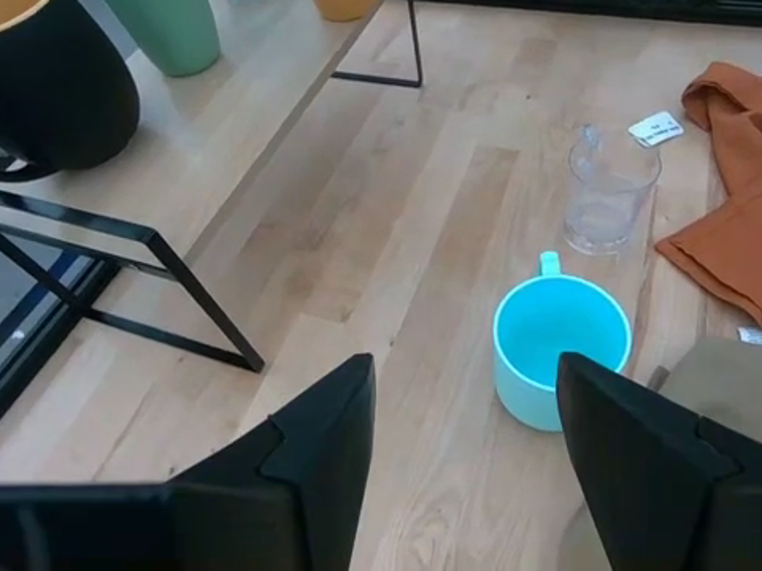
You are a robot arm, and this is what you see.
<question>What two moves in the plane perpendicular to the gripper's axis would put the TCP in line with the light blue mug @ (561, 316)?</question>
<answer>9.1 cm to the right, then 9.0 cm down</answer>
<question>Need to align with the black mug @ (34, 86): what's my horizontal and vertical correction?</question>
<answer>24.8 cm to the left, then 6.7 cm up</answer>
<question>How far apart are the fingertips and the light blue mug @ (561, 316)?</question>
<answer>28.0 cm</answer>
